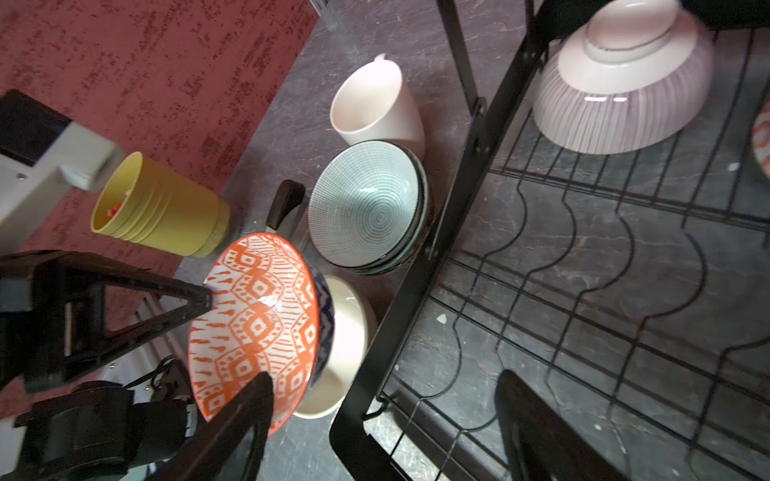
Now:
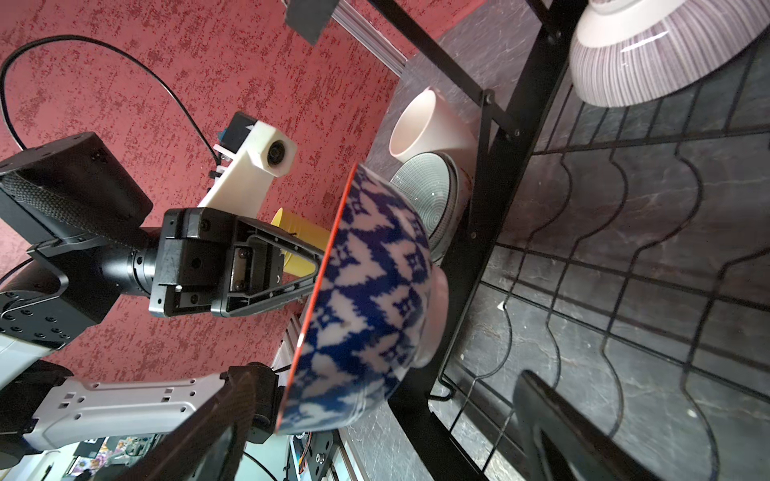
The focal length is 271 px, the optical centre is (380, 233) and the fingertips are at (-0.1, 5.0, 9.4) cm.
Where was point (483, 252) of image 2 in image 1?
[435, 265]
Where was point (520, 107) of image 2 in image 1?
[492, 122]
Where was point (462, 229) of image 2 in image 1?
[424, 246]
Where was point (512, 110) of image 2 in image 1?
[488, 124]
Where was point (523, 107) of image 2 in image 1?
[493, 122]
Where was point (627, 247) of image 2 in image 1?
[572, 287]
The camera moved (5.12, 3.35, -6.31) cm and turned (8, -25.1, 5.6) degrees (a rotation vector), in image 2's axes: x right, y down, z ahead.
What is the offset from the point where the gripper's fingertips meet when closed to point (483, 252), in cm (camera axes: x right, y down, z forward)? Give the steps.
Match in image 1: (435, 265)
Lens distortion: small
Without the rotation = (435, 265) rotated by (-8, 25.1, -5.6) degrees = (591, 303)
Disparity in x = 591 - 483 = 108 px
Pixels from centre = 591 - 380 = 211 px
Depth = (focal length × move right - pixels from centre × move ahead) / disparity = (271 × 5.12 - 211 × (-6.31)) / 108 = (1387.52 - (-1331.41)) / 108 = 2718.93 / 108 = 25.2 cm
Right of the camera ≈ 9.6 cm
Down from the camera ≈ 1.6 cm
From the fingertips = (right, down, depth) - fingertips = (9.6, 1.6, 25.2) - (-0.1, 5.0, 9.4) = (9.7, -3.4, 15.8) cm
Is that point where the fingertips would close? no
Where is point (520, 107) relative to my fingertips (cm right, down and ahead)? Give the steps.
Match in image 1: (492, 122)
Lens distortion: small
Without the rotation = (492, 122) rotated by (-8, 25.1, -5.6) degrees = (646, 116)
Disparity in x = 646 - 520 = 126 px
Pixels from centre = 646 - 380 = 266 px
Depth = (focal length × move right - pixels from centre × move ahead) / disparity = (271 × 5.12 - 266 × (-6.31)) / 126 = (1387.52 - (-1678.46)) / 126 = 3065.98 / 126 = 24.3 cm
Right of the camera ≈ 12.5 cm
Down from the camera ≈ -10.7 cm
From the fingertips = (right, down, depth) - fingertips = (12.5, -10.7, 24.3) - (-0.1, 5.0, 9.4) = (12.6, -15.7, 14.9) cm
Is that point where the fingertips would close? no
